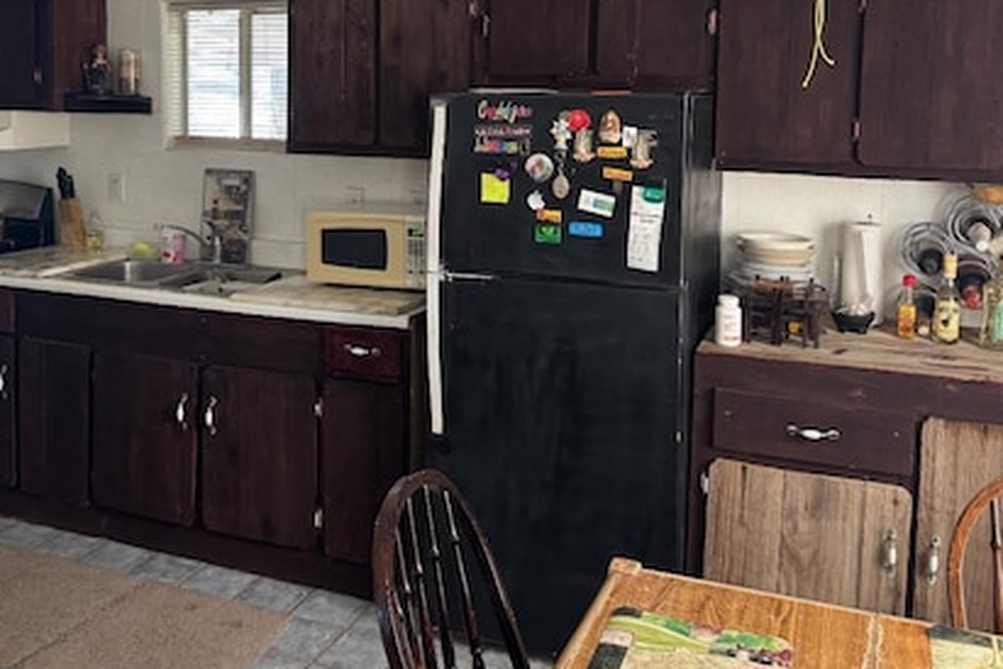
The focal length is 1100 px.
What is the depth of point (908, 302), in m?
3.109
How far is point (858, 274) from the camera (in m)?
3.195
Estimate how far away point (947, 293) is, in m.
3.049
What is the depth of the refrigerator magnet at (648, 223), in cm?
284.6
